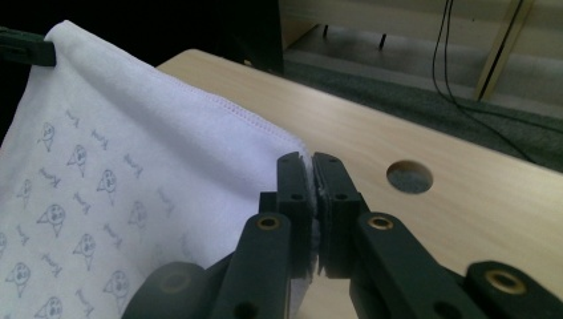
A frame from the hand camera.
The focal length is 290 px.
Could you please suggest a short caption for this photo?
Robot grippers holding up a printed cloth
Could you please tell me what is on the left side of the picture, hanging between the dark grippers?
A white patterned cloth
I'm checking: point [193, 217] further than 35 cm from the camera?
no
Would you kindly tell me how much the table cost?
I'm afraid the photo can't tell me what the table cost.
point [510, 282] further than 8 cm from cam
no
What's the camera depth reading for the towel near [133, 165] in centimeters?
17.3 cm
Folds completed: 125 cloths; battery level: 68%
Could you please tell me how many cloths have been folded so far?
125 cloths
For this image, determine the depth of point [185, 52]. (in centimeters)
64.7 cm
